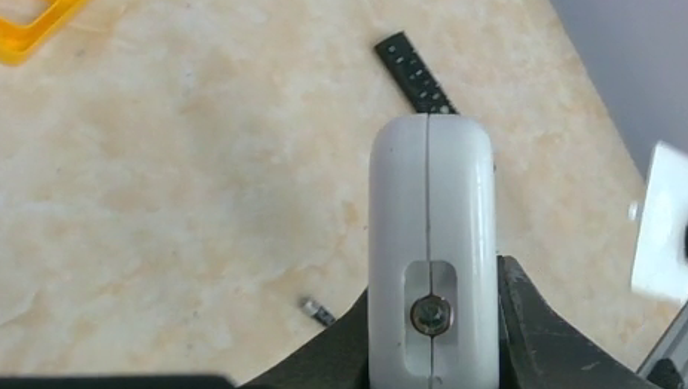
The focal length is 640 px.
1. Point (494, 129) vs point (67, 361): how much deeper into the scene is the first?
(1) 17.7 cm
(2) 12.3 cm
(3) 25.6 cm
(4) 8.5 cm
3
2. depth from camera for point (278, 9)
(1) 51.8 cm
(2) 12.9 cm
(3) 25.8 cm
1
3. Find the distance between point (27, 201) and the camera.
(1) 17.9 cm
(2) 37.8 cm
2
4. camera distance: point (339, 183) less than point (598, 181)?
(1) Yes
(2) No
1
